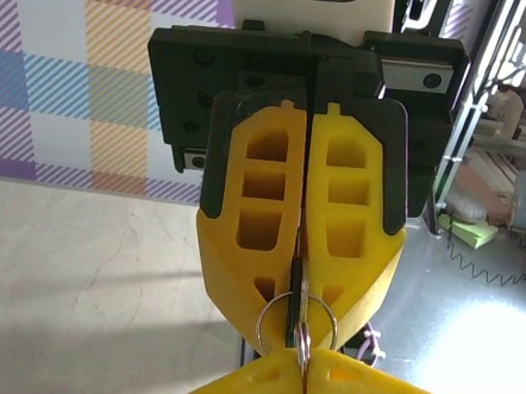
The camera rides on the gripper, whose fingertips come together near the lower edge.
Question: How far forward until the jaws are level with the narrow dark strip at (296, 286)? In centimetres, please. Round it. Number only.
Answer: 2

